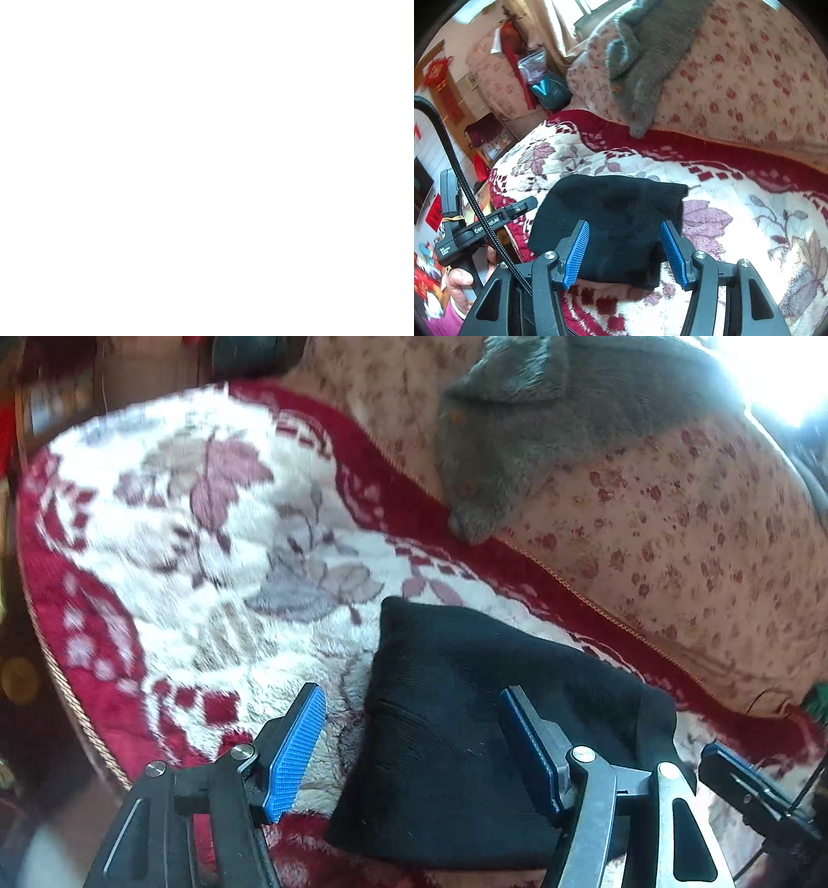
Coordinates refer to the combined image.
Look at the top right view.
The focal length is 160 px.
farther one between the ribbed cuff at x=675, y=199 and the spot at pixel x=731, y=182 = the spot at pixel x=731, y=182
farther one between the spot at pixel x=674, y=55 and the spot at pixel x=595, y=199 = the spot at pixel x=674, y=55
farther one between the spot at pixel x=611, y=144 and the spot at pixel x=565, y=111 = the spot at pixel x=565, y=111
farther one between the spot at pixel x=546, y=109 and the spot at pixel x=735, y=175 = the spot at pixel x=546, y=109
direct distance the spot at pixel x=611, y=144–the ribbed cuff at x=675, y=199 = 40 centimeters
